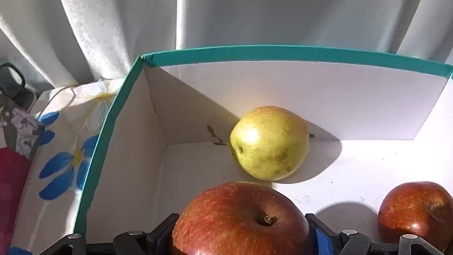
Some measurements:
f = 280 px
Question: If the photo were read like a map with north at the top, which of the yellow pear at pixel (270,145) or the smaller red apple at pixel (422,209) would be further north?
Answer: the yellow pear

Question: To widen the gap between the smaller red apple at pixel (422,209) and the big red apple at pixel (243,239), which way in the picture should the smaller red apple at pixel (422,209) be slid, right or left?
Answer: right

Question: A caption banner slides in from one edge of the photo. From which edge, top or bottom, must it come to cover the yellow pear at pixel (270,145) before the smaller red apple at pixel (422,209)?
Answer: top

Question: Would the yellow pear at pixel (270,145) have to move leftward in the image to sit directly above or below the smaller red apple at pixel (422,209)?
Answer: no

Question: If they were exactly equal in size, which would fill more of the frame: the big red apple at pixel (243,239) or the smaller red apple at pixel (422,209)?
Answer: the big red apple

